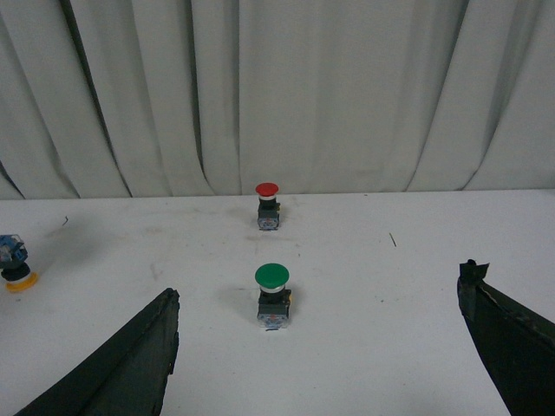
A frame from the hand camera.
measured depth of the surface at column 533, row 204: 0.662 m
yellow button position in the image: column 16, row 260
farther one between the surface at column 264, row 347 and the surface at column 140, row 267: The surface at column 140, row 267
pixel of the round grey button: Not visible
